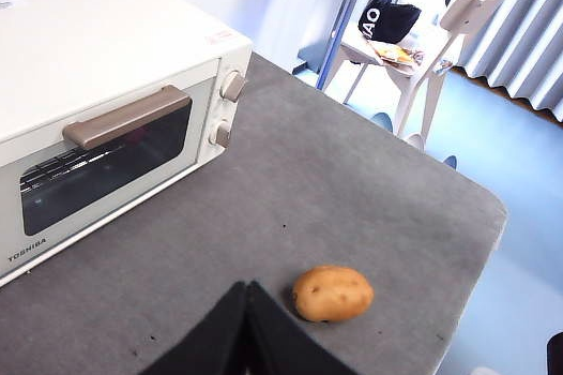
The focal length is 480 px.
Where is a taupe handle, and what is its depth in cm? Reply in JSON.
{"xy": [89, 134], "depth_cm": 41.3}
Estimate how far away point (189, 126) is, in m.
0.594
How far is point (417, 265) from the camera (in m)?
0.674
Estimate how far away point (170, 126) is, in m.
0.558
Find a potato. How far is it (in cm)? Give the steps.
Pixel: (331, 293)
Endpoints: (293, 293), (374, 293)
Size in the image = 374 - 293 = 81 px
True size ≈ 9.2 cm
Distance = focal length · true size / size in the image = 480 · 9.2 / 81 = 54.5 cm
